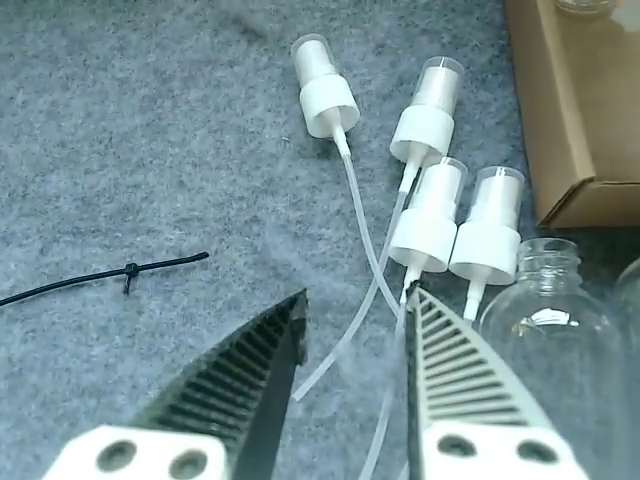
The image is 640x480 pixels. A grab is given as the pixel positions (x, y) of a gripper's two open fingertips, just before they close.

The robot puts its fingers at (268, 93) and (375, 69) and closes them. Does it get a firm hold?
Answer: Yes

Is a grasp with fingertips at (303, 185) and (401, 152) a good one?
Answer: No

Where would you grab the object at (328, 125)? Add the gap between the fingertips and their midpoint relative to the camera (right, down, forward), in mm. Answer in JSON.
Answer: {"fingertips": [[280, 128], [374, 91]], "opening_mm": 44, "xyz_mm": [3, -57, 200]}

